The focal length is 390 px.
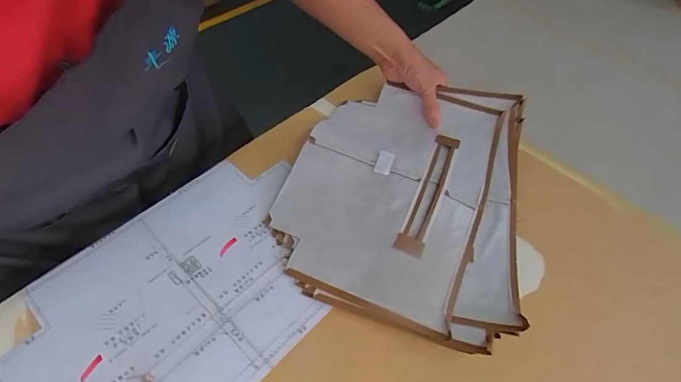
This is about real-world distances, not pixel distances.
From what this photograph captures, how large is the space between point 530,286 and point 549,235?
0.193 m

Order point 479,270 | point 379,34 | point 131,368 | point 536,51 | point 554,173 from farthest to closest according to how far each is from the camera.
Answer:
1. point 536,51
2. point 554,173
3. point 379,34
4. point 479,270
5. point 131,368

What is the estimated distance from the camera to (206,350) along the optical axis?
38.7 cm

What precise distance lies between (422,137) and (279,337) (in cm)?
32.2

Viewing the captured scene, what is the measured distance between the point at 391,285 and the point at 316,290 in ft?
0.263

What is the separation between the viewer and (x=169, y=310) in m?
0.408

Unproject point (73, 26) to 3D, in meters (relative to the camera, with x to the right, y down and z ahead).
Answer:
(-0.152, -0.094, 0.223)

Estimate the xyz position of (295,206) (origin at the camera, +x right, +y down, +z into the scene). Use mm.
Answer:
(-54, 19, 475)

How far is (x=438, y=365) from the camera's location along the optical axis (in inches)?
15.50

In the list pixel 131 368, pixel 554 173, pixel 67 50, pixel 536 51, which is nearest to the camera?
pixel 67 50

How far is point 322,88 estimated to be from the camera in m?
0.658

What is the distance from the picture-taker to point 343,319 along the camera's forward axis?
40.9cm

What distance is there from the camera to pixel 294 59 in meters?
0.643

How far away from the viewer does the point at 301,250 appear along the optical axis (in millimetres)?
444

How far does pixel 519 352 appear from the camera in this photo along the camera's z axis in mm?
401

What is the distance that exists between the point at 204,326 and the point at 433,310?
23.6 cm

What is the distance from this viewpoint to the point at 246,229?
0.468m

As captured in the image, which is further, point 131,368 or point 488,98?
point 488,98

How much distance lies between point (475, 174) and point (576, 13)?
27.96 inches

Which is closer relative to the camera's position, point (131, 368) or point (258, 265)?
point (131, 368)

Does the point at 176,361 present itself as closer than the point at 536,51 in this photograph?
Yes

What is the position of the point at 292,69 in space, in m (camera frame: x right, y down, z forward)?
(-0.079, -0.200, 0.644)

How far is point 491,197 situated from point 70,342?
48.9 centimetres
